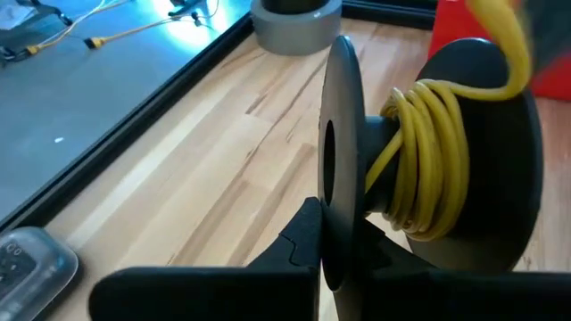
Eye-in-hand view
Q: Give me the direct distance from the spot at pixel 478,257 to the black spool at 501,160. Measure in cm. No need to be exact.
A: The spot at pixel 478,257 and the black spool at 501,160 are 3 cm apart.
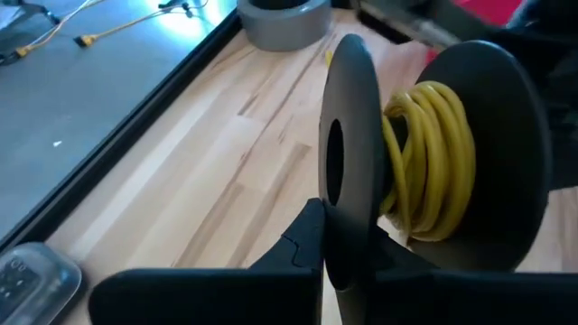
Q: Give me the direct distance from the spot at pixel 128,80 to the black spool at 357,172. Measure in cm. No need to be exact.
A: The spot at pixel 128,80 and the black spool at 357,172 are 218 cm apart.
